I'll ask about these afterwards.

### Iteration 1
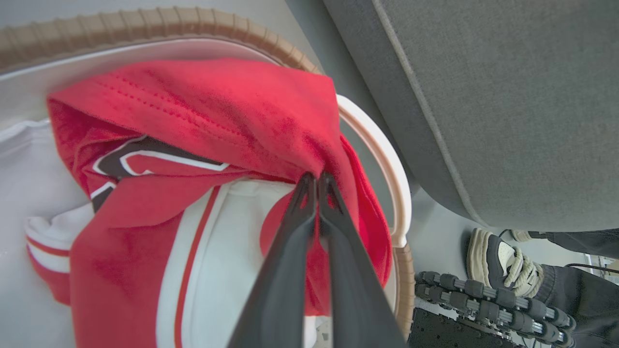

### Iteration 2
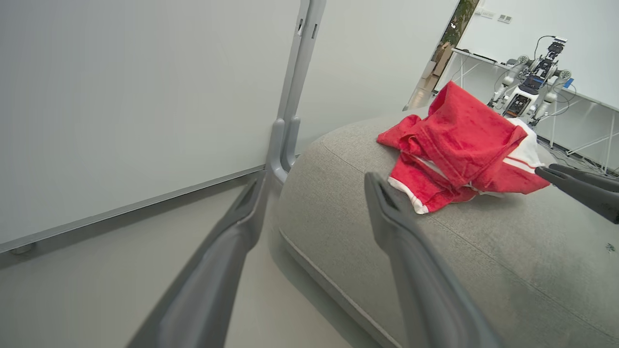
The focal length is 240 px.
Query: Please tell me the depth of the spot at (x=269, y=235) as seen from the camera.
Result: Around 61.9 centimeters
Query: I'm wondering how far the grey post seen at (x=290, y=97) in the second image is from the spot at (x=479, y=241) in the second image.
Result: Around 55.3 centimeters
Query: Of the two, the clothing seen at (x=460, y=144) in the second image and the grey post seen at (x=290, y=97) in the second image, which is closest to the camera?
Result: The clothing
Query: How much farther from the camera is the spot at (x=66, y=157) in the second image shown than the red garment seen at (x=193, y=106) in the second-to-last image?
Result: 26.8 centimeters
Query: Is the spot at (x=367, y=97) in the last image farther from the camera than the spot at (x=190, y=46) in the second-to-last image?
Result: Yes
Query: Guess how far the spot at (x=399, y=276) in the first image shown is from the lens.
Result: Around 16.3 centimeters
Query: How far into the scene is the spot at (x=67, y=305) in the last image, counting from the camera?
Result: Around 37.3 centimeters
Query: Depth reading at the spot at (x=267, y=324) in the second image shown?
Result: Around 44.7 centimeters
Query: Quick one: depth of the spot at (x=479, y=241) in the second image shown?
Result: Around 30.4 centimeters
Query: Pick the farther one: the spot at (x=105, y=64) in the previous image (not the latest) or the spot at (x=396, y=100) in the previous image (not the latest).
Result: The spot at (x=396, y=100) in the previous image (not the latest)
